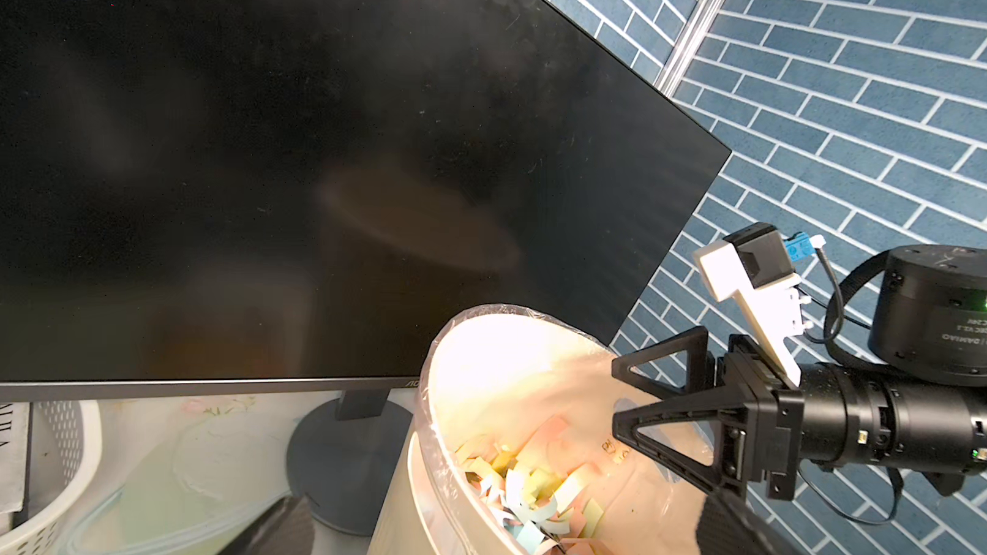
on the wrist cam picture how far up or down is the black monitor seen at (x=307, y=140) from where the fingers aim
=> up: 1.4 inches
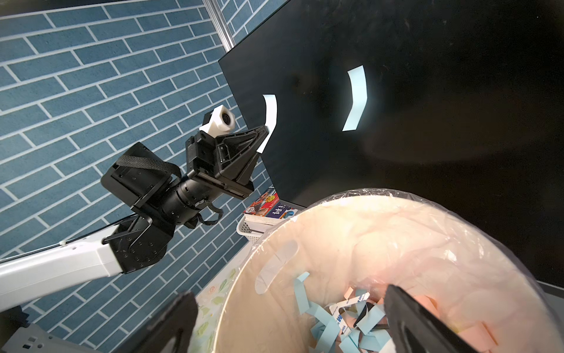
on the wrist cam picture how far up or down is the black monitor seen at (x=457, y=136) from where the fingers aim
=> up: 1.4 inches
